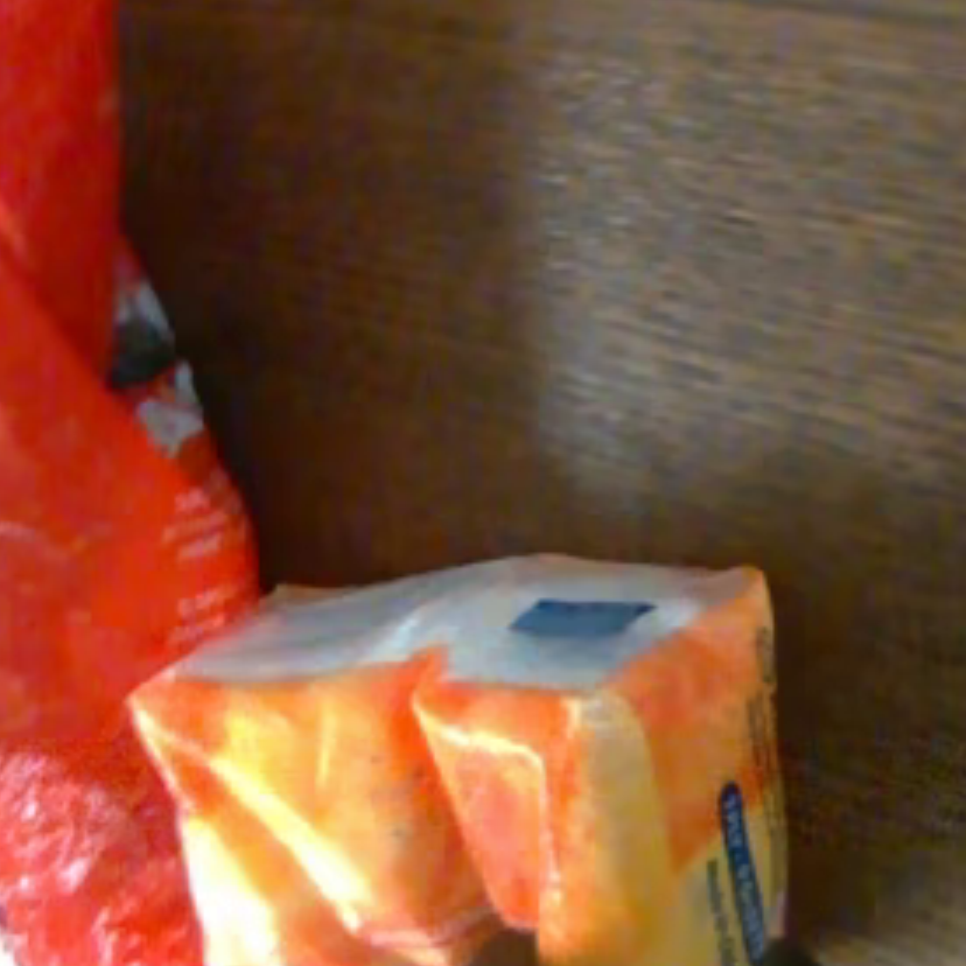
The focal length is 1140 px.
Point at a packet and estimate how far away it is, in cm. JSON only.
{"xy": [460, 743], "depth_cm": 8.0}
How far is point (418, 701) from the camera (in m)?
0.083
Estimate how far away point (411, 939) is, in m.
0.089
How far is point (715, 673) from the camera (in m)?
0.082
